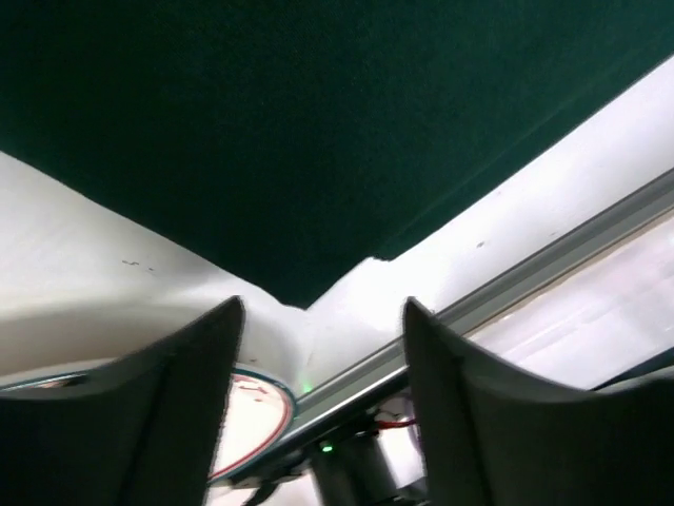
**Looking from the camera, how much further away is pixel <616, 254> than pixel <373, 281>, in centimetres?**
Around 7 centimetres.

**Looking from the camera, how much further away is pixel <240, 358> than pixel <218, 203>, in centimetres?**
Around 9 centimetres.

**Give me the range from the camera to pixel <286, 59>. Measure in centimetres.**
Around 10 centimetres.

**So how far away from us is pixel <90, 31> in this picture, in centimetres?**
Around 8 centimetres.

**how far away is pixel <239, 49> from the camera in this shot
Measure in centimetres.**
Around 9 centimetres.

